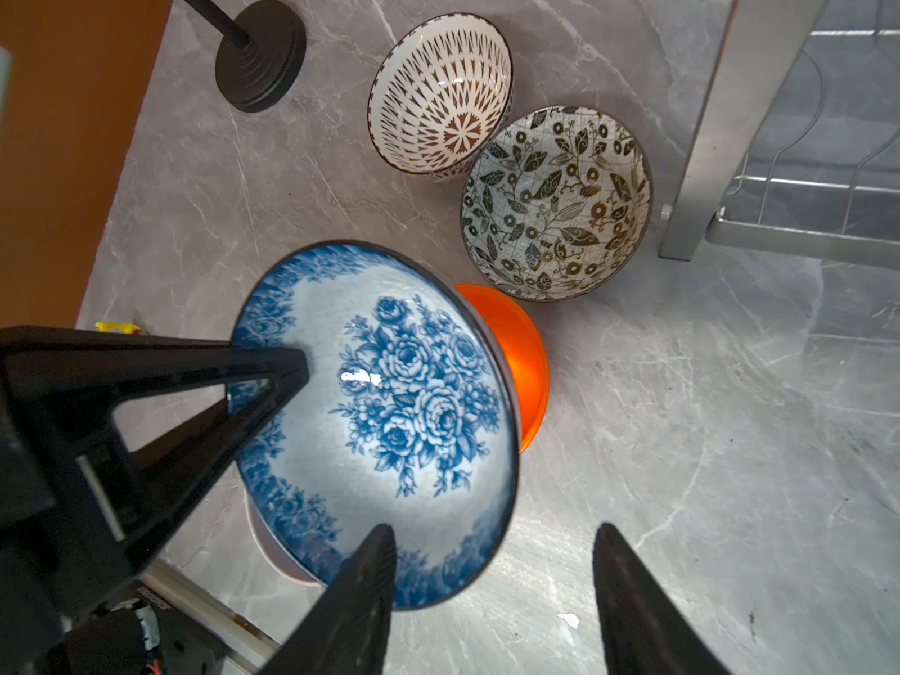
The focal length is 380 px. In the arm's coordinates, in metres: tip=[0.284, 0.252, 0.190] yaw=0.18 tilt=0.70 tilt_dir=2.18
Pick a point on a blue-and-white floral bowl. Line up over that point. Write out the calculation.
Blue-and-white floral bowl: pixel (399, 397)
Spot straight below the gripper: (521, 519)
Offset right in the picture ≈ -0.063 m
Offset up in the picture ≈ 0.034 m
Picture right, in the arm's axes = (cos(yaw), sin(yaw)) = (cos(0.18), sin(0.18)) = (0.984, 0.179)
Picture up, in the arm's axes = (-sin(yaw), cos(yaw)) = (-0.179, 0.984)
Move = offset right · picture right + offset up · picture up = -0.063 · (0.984, 0.179) + 0.034 · (-0.179, 0.984) = (-0.068, 0.022) m
Goal = tip + move = (0.284, 0.252) + (-0.068, 0.022) = (0.216, 0.274) m
Distance to move = √((-0.068)² + 0.022²) = 0.071 m
Already lined up (within 0.02 m)? 0.071 ≥ 0.02, so no
